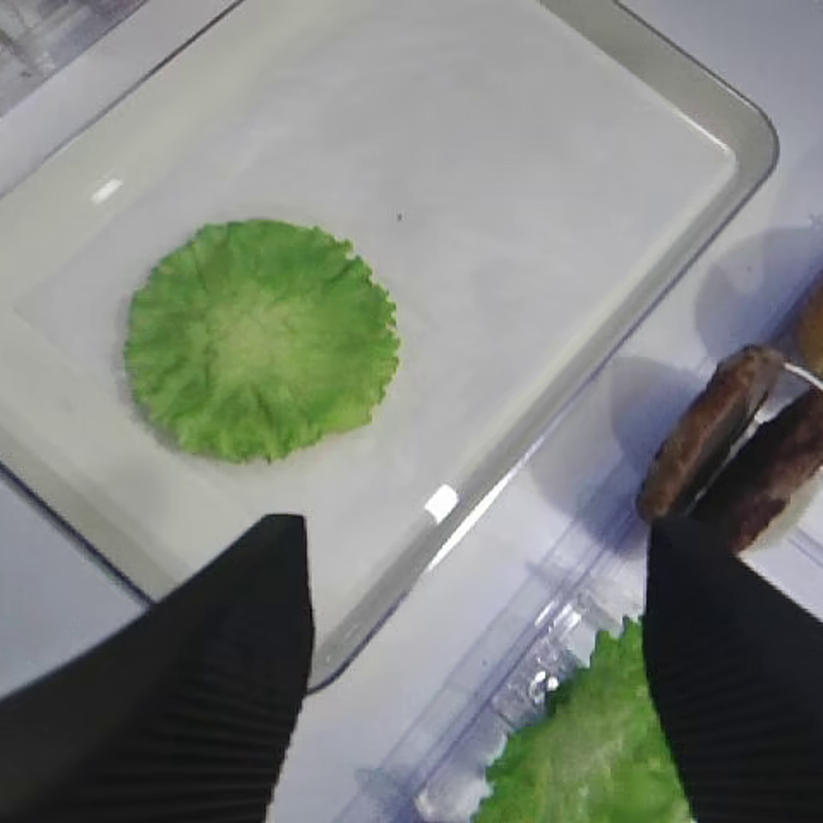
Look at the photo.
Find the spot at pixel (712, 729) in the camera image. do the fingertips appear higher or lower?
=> The fingertips are higher in the camera image.
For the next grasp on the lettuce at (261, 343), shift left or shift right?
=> Left.
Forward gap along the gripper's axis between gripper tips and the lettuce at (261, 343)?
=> Roughly 0.24 m ahead of the tips.
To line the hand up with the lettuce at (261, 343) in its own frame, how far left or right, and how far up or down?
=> Go 0.10 m left and 0.05 m down.
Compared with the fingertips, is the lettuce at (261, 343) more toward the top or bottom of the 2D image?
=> The lettuce at (261, 343) is closer to the top edge than the fingertips.
